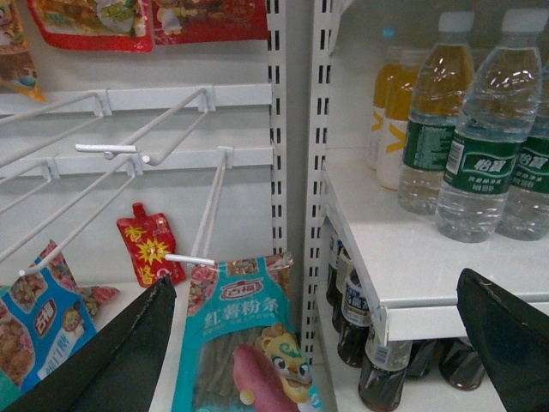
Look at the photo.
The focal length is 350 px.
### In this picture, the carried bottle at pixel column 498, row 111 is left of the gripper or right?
Right.

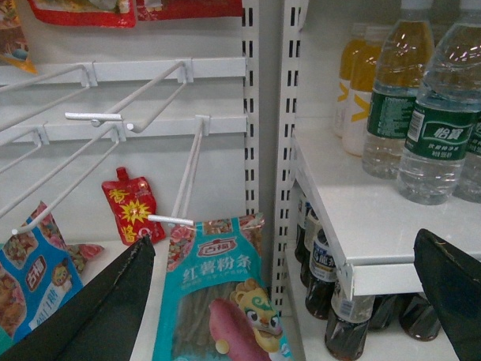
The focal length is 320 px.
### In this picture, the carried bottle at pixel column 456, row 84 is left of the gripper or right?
Right.

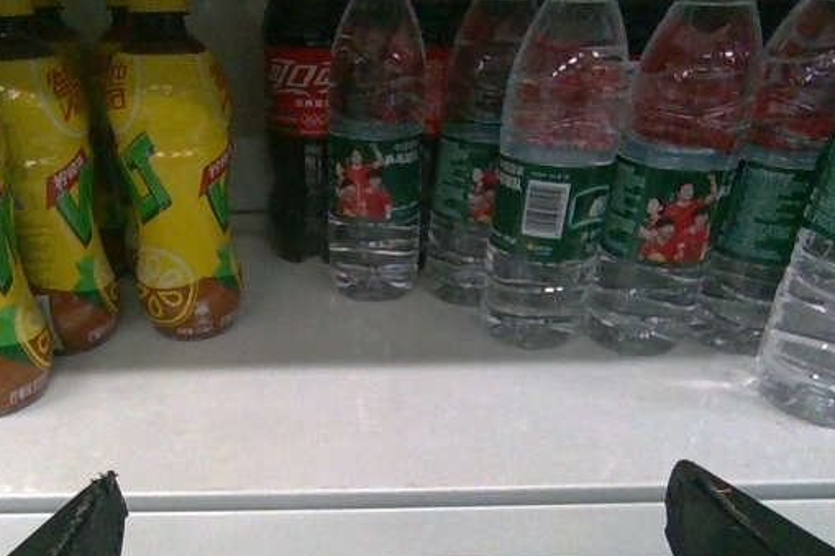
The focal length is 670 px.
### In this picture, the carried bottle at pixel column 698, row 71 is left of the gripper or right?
Right.

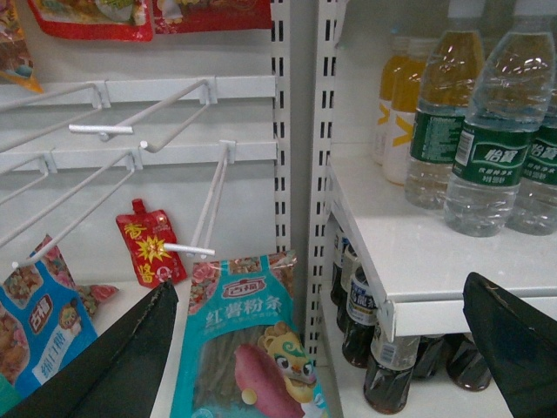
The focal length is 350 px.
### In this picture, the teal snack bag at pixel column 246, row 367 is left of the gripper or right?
Left.

